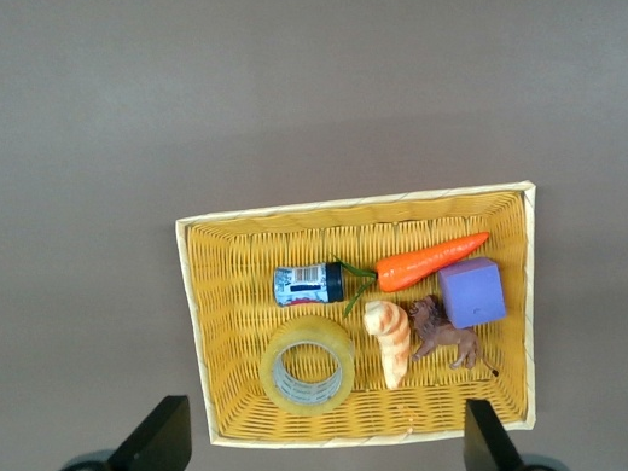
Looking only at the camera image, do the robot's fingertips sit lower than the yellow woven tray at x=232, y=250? yes
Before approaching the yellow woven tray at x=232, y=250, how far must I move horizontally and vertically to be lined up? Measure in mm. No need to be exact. left 143 mm, then up 0 mm
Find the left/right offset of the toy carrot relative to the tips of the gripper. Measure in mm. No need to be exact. right 56 mm
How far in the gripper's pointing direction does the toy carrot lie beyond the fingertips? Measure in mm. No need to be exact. 372 mm
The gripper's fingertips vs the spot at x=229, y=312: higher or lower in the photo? lower
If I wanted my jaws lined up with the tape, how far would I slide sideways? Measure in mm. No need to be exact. left 58 mm
